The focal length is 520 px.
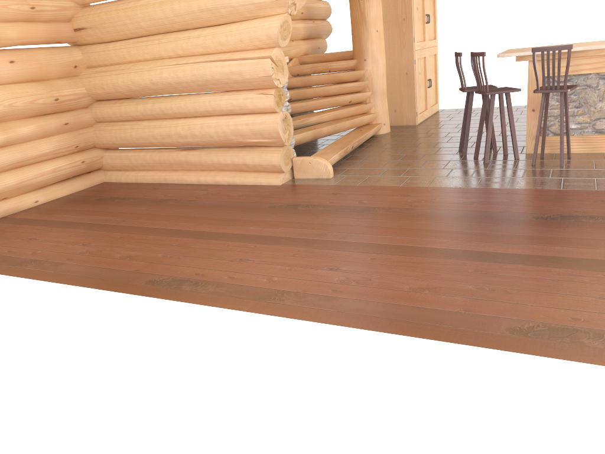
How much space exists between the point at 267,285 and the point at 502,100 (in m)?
4.33

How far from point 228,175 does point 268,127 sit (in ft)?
3.08

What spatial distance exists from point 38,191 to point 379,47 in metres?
5.81

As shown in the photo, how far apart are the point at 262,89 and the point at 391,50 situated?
13.4 ft

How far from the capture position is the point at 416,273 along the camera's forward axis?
372 centimetres

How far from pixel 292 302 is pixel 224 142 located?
148 inches

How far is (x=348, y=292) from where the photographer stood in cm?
355

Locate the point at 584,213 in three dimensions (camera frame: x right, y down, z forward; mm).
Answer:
(2407, -114, 4479)

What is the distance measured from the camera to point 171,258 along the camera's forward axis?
14.9 feet

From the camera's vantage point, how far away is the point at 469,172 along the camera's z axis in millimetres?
6145

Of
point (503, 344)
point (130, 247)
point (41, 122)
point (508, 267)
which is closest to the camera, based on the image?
point (503, 344)

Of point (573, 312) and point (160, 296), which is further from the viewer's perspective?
point (160, 296)

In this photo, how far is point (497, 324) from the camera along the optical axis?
2.97 metres

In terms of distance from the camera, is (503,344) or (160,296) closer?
(503,344)

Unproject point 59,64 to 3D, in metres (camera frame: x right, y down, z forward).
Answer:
(-3.32, -2.22, 7.16)

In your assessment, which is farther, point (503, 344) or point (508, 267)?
point (508, 267)

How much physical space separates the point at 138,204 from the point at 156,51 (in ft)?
6.81

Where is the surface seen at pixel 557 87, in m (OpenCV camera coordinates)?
(2.80, -1.53, 5.76)

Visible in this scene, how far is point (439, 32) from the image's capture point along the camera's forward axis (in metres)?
13.4

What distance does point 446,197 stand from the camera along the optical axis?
17.5 ft

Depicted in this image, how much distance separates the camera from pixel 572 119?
6469 mm

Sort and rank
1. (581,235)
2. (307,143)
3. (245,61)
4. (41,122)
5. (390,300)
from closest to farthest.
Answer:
(390,300), (581,235), (245,61), (41,122), (307,143)

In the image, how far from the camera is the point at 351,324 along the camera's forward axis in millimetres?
3141
